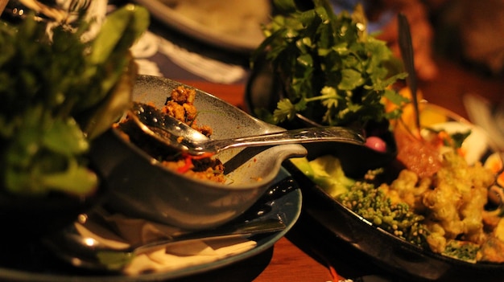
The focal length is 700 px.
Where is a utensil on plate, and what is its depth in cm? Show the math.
Position in the image: (207, 145)
Opposite edges: (131, 120), (365, 141)
Apparent size = sqrt((365 - 131)^2 + (141 - 120)^2) = 235 px
Physical size: about 20.0 cm
Depth = focal length * physical size / apparent size = 700 * 20.0 / 235 = 59.6 cm
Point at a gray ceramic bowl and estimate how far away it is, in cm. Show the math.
Position in the image: (178, 188)
Opposite edges: (104, 173), (305, 153)
Apparent size = sqrt((305 - 104)^2 + (173 - 153)^2) = 202 px
Physical size: about 15.1 cm
Depth = focal length * physical size / apparent size = 700 * 15.1 / 202 = 52.3 cm
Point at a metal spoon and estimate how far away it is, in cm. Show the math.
Position in the image: (126, 255)
Opposite edges: (55, 253), (285, 226)
Apparent size = sqrt((285 - 55)^2 + (253 - 226)^2) = 232 px
Physical size: about 15.9 cm
Depth = focal length * physical size / apparent size = 700 * 15.9 / 232 = 48.0 cm
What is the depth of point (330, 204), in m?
0.637
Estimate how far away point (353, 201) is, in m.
0.667
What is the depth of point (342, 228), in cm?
63.5
